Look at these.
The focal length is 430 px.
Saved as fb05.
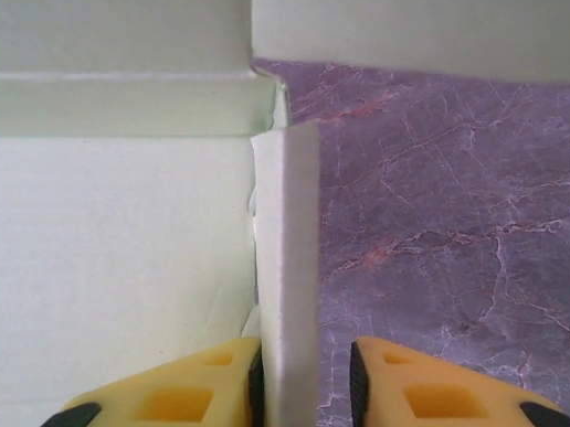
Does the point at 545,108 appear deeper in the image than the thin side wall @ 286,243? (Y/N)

Y

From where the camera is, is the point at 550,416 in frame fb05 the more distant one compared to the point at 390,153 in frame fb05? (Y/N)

N

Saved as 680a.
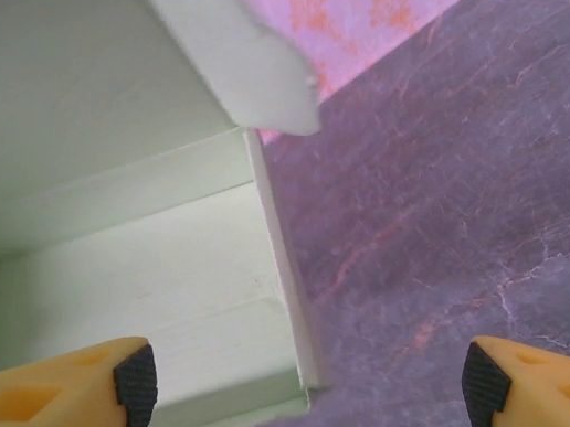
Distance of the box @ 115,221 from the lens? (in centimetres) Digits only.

21.6

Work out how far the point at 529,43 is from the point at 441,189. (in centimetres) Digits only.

13.3

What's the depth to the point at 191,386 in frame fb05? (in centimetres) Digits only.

7.3

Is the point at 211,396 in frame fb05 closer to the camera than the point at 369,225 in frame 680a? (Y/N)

Y

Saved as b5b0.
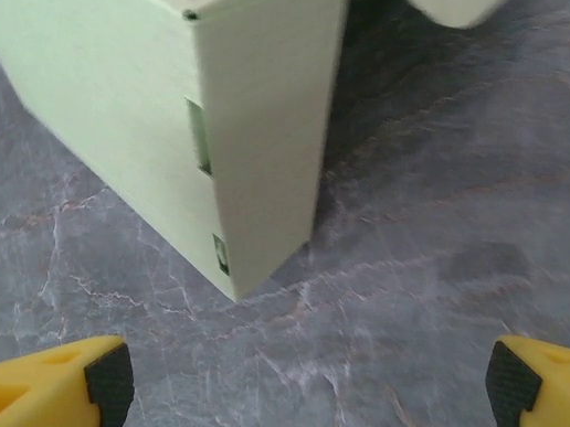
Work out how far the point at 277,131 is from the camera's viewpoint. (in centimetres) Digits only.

10.5

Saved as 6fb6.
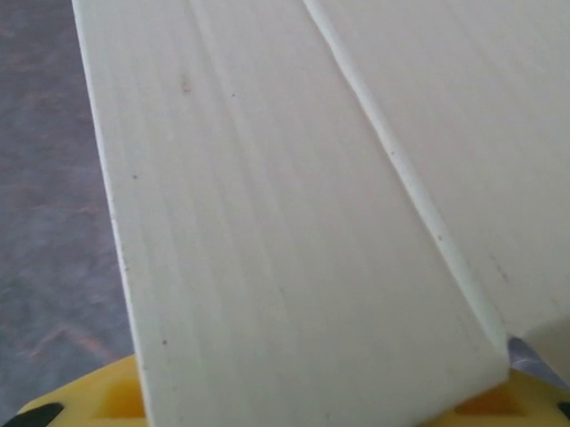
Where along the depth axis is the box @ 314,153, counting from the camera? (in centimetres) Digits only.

5.7

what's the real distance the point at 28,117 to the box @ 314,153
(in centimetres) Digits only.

48.7

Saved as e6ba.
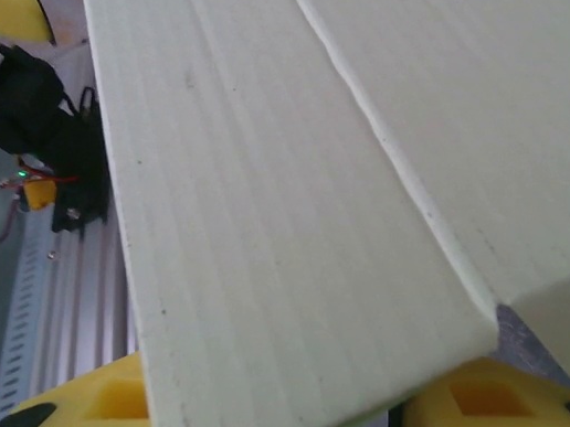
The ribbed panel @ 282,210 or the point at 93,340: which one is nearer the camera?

ribbed panel @ 282,210

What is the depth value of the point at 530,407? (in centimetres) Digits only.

6.2

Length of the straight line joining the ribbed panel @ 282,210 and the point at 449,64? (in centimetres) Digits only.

3.2

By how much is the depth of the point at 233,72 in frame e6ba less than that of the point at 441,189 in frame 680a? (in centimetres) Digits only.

26.7

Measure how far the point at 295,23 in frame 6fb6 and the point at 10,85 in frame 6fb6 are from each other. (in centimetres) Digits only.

54.2

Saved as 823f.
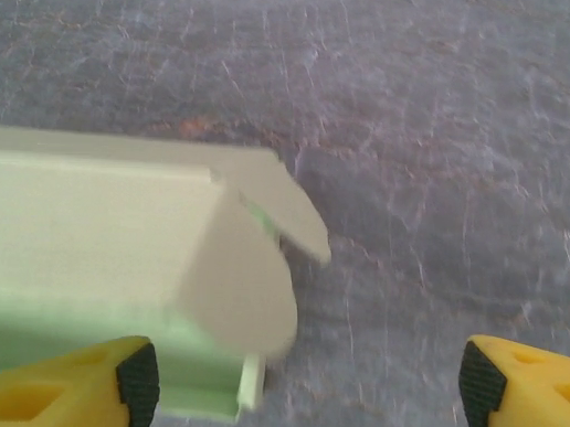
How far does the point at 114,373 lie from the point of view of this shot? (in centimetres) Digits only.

7.9

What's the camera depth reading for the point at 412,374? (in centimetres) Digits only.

20.2

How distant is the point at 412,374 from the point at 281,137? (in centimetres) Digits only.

13.7

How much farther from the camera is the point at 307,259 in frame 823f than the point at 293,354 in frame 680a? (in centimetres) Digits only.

5.1

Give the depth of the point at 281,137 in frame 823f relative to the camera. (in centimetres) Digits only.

23.7

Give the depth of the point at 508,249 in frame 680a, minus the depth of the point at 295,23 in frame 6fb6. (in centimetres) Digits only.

19.3

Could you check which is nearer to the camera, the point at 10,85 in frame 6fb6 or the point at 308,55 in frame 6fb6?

point at 308,55 in frame 6fb6

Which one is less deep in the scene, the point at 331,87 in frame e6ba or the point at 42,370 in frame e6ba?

point at 331,87 in frame e6ba

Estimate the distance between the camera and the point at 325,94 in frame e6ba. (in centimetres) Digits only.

6.0

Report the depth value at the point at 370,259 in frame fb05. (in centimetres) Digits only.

22.9

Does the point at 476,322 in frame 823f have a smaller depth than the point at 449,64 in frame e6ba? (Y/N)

N

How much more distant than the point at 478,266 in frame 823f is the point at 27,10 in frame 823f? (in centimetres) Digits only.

5.2

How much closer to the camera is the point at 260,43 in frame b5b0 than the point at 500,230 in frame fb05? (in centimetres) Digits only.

11.4

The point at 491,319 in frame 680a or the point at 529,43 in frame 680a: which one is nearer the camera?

point at 491,319 in frame 680a

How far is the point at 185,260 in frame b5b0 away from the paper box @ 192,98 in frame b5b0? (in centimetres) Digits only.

11.7

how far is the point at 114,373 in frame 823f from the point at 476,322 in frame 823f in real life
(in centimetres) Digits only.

17.9

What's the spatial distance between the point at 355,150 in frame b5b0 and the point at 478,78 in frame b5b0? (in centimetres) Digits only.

5.2

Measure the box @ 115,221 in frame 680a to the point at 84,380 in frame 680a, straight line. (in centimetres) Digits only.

15.2

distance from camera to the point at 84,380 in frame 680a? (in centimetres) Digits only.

7.4

